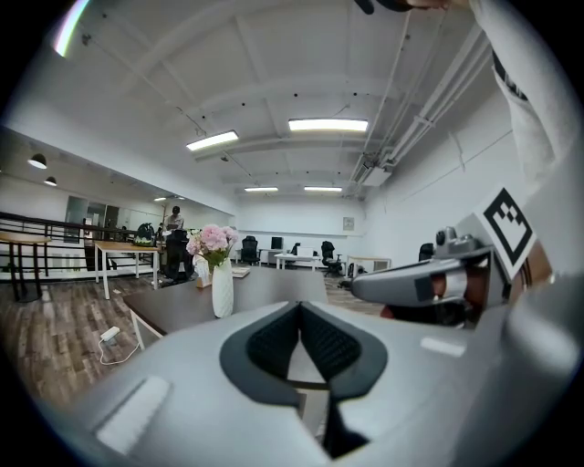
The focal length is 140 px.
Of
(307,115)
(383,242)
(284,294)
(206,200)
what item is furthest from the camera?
(206,200)

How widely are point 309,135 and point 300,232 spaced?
11.275 ft

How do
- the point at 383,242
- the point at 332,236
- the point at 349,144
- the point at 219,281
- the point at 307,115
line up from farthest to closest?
the point at 332,236
the point at 383,242
the point at 349,144
the point at 307,115
the point at 219,281

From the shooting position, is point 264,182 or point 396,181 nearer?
point 396,181

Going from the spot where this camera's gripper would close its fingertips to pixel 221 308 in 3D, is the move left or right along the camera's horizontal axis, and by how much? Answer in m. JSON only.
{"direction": "left", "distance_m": 0.251}

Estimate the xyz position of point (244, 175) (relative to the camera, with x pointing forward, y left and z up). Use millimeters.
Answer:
(4618, 1861, 2100)

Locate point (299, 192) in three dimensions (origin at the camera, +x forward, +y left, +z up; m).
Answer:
(5.206, -0.174, 1.566)

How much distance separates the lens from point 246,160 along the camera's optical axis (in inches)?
149.56

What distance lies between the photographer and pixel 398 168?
2.699m

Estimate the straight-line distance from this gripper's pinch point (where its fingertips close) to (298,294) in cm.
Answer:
65.4

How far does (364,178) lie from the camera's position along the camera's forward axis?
130.69 inches

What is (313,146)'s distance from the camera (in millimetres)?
2809

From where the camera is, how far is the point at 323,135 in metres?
2.627

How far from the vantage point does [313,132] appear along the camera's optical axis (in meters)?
2.655

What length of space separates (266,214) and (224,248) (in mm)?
5358

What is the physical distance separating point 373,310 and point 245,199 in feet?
19.431

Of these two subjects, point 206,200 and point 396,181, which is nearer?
point 396,181

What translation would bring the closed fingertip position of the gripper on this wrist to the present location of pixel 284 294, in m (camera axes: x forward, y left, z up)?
(0.576, 0.066, -0.268)

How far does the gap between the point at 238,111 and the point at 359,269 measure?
509.6cm

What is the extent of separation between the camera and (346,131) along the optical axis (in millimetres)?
2492

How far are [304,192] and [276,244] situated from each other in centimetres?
228.0

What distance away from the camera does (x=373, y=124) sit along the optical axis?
63.83 inches

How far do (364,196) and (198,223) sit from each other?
7.037 metres

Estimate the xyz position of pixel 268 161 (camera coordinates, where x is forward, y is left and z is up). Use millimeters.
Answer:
(3835, 800, 2154)

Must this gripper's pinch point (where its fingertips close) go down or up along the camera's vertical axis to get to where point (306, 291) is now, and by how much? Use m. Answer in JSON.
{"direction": "down", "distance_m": 0.281}

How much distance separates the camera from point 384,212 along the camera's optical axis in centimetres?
349.6

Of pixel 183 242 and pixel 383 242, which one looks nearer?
pixel 183 242
